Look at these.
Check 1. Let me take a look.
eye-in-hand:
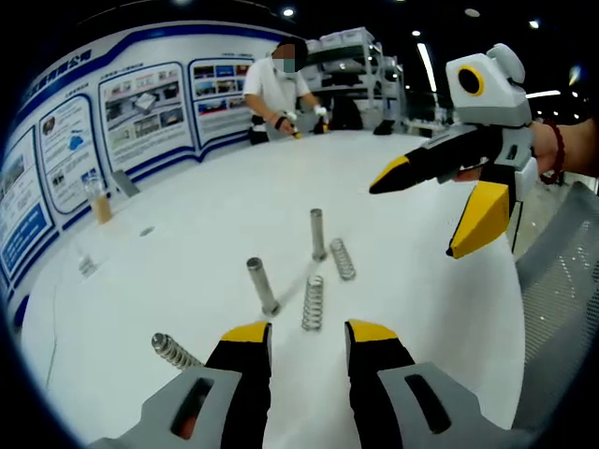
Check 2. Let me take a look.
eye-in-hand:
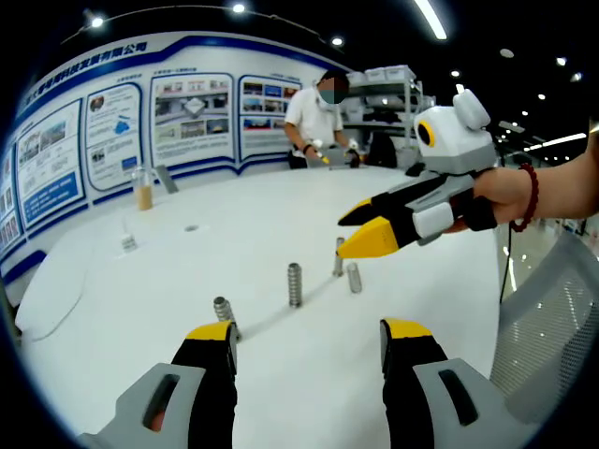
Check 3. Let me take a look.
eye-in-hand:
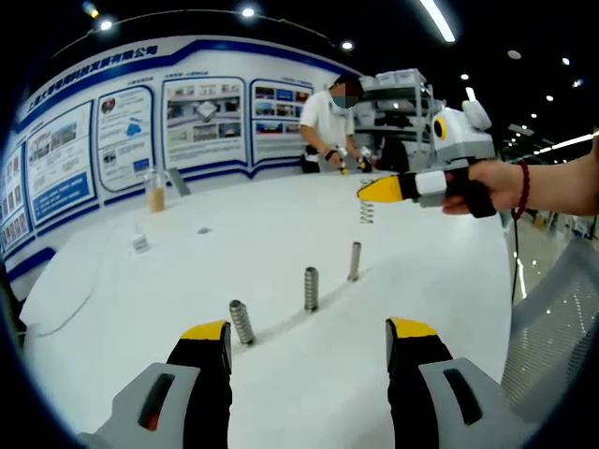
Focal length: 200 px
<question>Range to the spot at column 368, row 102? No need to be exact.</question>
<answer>100 inches</answer>
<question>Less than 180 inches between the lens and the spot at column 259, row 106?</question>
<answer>yes</answer>
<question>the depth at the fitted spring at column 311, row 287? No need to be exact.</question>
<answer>8 inches</answer>
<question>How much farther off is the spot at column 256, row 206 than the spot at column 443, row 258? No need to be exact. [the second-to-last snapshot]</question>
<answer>11 inches</answer>
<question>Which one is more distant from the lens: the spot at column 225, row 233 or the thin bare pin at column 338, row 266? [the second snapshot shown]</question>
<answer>the spot at column 225, row 233</answer>
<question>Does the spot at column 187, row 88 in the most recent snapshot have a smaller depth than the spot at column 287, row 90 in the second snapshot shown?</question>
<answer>yes</answer>
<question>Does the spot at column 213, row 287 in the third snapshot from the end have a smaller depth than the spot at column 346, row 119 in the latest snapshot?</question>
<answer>yes</answer>
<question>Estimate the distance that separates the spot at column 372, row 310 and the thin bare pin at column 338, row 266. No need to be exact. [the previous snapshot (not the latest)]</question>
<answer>3 inches</answer>
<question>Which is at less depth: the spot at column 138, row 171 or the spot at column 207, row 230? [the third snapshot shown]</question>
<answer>the spot at column 207, row 230</answer>
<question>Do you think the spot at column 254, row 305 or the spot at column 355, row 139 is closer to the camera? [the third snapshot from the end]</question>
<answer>the spot at column 254, row 305</answer>
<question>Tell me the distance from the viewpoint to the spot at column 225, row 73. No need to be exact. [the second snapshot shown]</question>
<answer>63 inches</answer>
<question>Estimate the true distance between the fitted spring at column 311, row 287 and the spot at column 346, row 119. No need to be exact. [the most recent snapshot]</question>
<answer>63 inches</answer>
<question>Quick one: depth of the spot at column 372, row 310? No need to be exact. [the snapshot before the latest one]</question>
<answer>8 inches</answer>
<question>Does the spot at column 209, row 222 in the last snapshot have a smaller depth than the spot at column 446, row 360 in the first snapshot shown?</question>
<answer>no</answer>
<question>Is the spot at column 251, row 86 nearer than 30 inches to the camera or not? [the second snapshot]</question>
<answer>no</answer>
